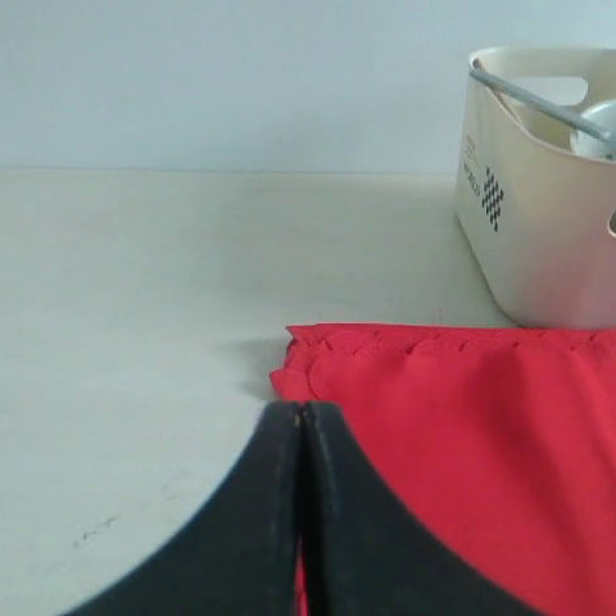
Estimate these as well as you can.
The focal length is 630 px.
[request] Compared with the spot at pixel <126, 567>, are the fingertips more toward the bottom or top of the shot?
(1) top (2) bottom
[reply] (1) top
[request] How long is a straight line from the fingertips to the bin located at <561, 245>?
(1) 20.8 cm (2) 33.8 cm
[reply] (2) 33.8 cm
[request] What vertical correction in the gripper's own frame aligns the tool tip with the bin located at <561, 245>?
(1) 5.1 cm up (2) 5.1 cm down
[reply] (2) 5.1 cm down
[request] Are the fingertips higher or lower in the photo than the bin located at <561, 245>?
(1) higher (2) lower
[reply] (2) lower
